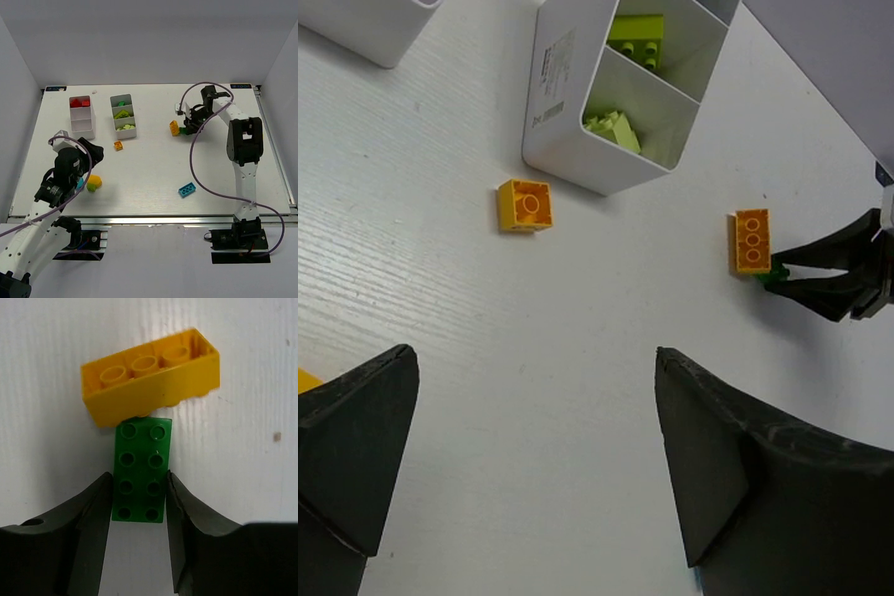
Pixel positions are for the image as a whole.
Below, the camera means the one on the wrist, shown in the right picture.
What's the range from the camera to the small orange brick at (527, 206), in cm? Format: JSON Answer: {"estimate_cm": 34.6}
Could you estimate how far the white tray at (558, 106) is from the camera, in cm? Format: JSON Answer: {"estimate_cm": 32.9}
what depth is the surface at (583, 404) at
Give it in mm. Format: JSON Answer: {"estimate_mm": 376}
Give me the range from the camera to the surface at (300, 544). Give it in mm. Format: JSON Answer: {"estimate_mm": 78}
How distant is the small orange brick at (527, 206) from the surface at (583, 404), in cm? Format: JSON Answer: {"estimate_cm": 15.5}
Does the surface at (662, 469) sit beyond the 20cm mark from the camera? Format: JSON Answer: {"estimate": true}
